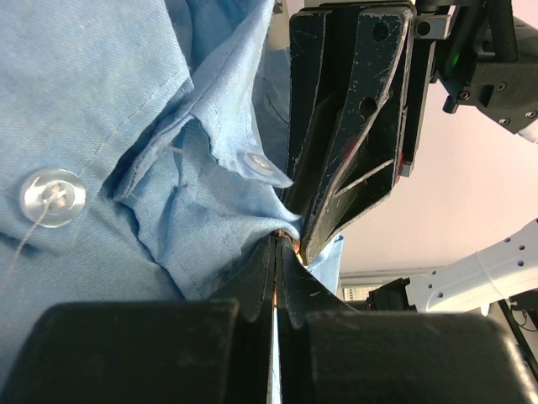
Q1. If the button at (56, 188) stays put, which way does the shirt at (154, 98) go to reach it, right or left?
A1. left

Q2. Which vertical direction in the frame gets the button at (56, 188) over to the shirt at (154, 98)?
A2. up

